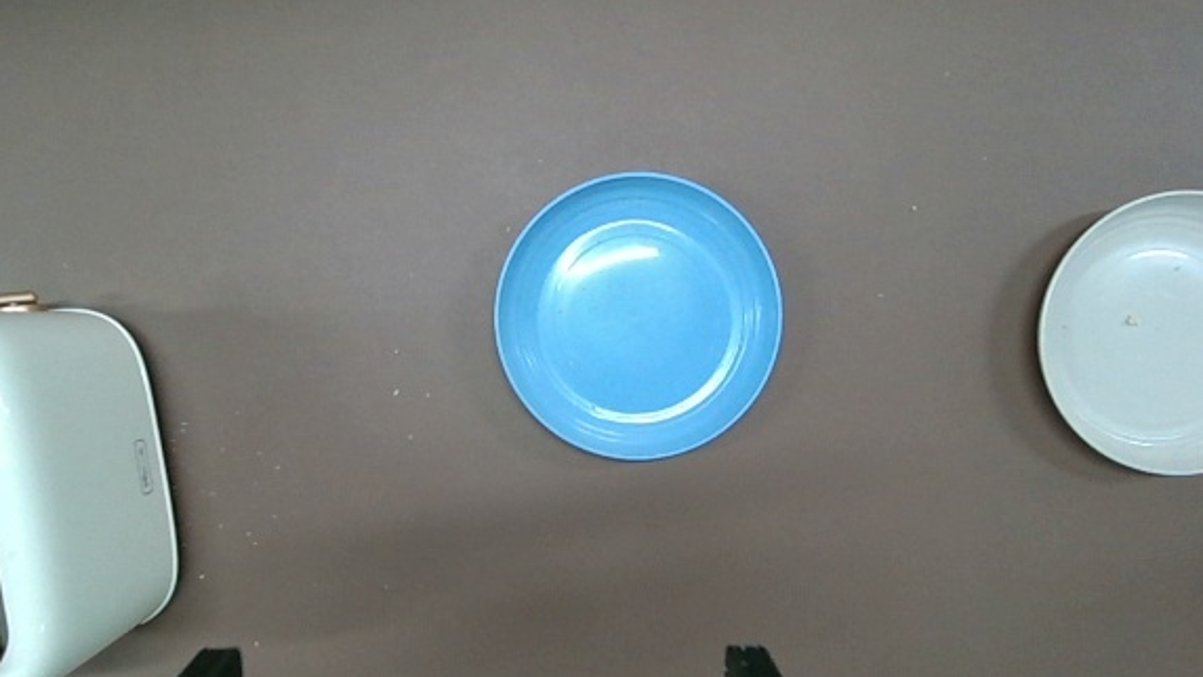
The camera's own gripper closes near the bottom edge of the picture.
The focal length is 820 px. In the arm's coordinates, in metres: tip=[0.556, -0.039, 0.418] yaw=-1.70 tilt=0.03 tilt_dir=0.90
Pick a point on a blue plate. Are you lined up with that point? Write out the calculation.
Blue plate: pixel (638, 316)
Where the gripper would land: (540, 401)
Error right in the picture ≈ 0.070 m
Error up in the picture ≈ 0.058 m
Picture right, in the arm's axes = (cos(yaw), sin(yaw)) = (cos(-1.70), sin(-1.70)) = (-0.129, -0.992)
Picture up, in the arm's axes = (-sin(yaw), cos(yaw)) = (0.992, -0.129)
Move = error right × picture right + error up × picture up = 0.070 × (-0.129, -0.992) + 0.058 × (0.992, -0.129) = (0.049, -0.077) m
Goal = tip + move = (0.556, -0.039) + (0.049, -0.077) = (0.605, -0.116) m
Distance to move = √(0.049² + (-0.077)²) = 0.091 m
Lined up (within 0.02 m)? 0.091 ≥ 0.02, so no
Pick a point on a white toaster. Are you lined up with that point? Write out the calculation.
White toaster: pixel (70, 472)
Where the gripper would land: (540, 401)
Error right in the picture ≈ -0.274 m
Error up in the picture ≈ -0.024 m
Picture right, in the arm's axes = (cos(yaw), sin(yaw)) = (cos(-1.70), sin(-1.70)) = (-0.129, -0.992)
Picture up, in the arm's axes = (-sin(yaw), cos(yaw)) = (0.992, -0.129)
Move = error right × picture right + error up × picture up = -0.274 × (-0.129, -0.992) + (-0.024) × (0.992, -0.129) = (0.012, 0.275) m
Goal = tip + move = (0.556, -0.039) + (0.012, 0.275) = (0.568, 0.236) m
Distance to move = √(0.012² + 0.275²) = 0.275 m
Lined up (within 0.02 m)? 0.275 ≥ 0.02, so no
